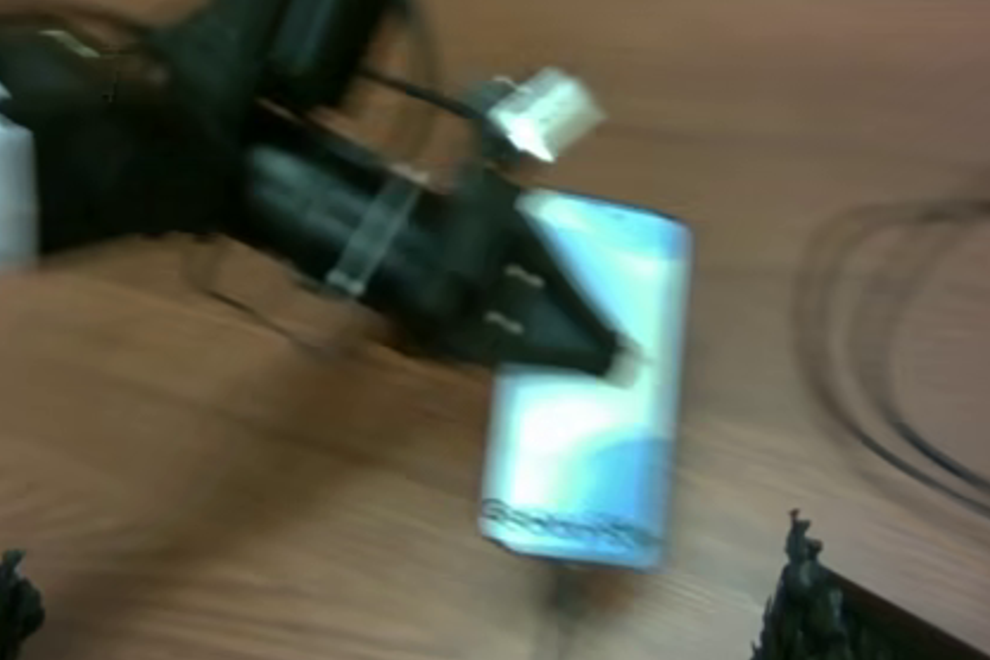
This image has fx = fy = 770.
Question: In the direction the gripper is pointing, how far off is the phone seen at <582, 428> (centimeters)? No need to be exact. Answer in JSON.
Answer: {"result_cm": 21}

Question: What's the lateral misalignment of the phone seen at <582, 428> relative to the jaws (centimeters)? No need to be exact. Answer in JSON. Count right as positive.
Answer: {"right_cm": 8}

